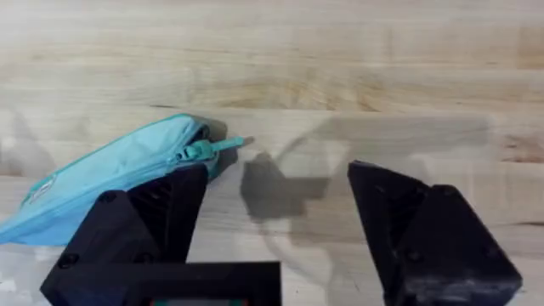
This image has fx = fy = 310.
Comparing the spot at (x=518, y=156) with the spot at (x=155, y=61), the object at greater depth is the spot at (x=155, y=61).
Between the spot at (x=110, y=114) and the spot at (x=469, y=142), the more distant from the lens is the spot at (x=110, y=114).
The distance separating the spot at (x=469, y=142) and the spot at (x=110, y=114) is roughly 15.3 inches.
The camera is separated from the spot at (x=37, y=16) by 14.9 inches.
